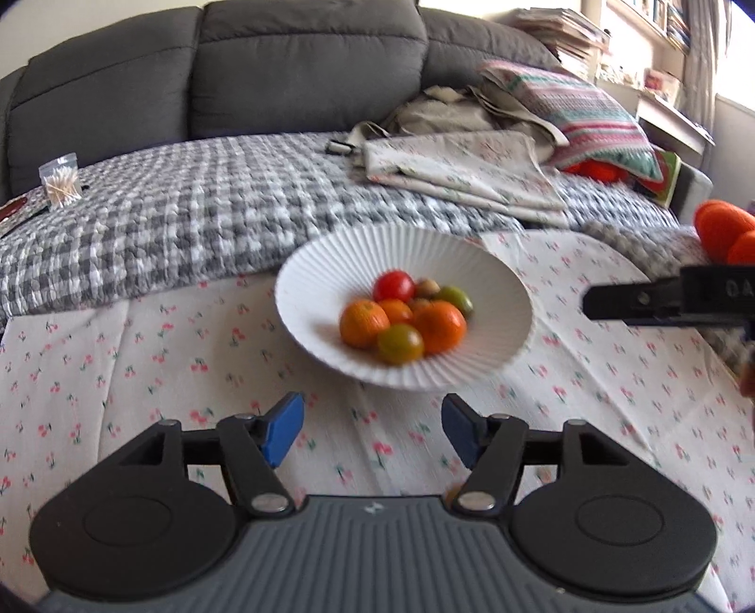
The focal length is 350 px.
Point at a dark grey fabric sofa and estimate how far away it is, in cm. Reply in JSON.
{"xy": [293, 62], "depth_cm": 64.8}
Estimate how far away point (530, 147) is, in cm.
53.3
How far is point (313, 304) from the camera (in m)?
0.29
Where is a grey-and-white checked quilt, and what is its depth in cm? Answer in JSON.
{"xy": [198, 207], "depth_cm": 34.6}
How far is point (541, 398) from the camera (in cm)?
25.2
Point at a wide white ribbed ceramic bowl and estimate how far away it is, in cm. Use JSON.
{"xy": [321, 269], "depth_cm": 32.0}
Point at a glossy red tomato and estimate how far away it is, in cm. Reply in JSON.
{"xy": [394, 286], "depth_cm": 29.8}
